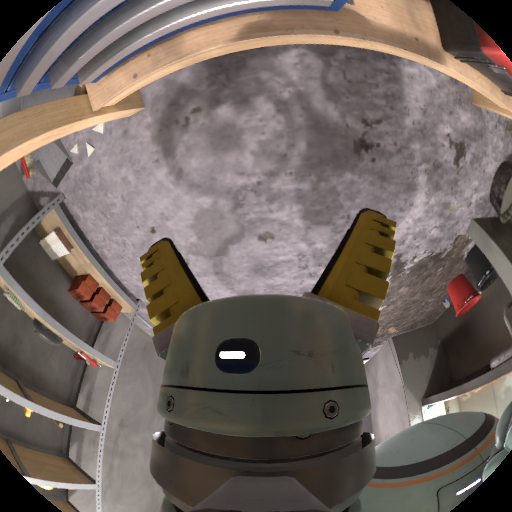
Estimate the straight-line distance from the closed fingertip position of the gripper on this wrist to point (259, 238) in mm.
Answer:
677

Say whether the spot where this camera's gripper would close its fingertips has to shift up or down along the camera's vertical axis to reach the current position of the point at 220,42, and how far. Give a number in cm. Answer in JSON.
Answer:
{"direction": "up", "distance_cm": 35.9}

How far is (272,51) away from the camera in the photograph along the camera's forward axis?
0.322 metres

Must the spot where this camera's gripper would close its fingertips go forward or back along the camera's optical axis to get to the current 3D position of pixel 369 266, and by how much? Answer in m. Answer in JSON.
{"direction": "back", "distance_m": 0.052}

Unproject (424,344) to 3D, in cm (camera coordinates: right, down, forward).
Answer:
(190.3, 99.9, 143.0)

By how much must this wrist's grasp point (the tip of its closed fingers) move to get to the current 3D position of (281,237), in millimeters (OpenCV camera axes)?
(100, -67, 667)

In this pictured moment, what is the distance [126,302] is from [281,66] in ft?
4.618

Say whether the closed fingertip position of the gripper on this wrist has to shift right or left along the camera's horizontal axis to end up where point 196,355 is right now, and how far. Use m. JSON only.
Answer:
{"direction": "left", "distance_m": 0.018}

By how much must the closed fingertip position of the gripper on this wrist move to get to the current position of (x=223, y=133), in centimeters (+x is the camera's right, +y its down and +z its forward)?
(-10.5, -36.9, 39.2)

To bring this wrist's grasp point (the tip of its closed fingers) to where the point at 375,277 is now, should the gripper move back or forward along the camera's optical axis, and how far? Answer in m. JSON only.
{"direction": "back", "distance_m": 0.056}

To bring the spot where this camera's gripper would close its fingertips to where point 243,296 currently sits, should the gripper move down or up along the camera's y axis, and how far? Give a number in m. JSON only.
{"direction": "down", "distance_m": 0.019}

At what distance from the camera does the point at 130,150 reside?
520 mm

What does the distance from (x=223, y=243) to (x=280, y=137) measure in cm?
48.1

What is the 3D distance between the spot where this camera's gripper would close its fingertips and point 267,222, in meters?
0.632

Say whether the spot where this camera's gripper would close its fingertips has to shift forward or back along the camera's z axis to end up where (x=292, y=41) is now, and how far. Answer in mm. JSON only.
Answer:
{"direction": "forward", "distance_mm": 90}

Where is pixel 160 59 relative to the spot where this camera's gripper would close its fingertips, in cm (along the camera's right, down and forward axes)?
(-18.1, -35.3, 7.3)

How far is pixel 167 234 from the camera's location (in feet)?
2.572

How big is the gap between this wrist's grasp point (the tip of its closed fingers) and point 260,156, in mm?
541

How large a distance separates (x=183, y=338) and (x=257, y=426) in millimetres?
29

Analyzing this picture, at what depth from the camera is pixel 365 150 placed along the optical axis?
20.24 inches
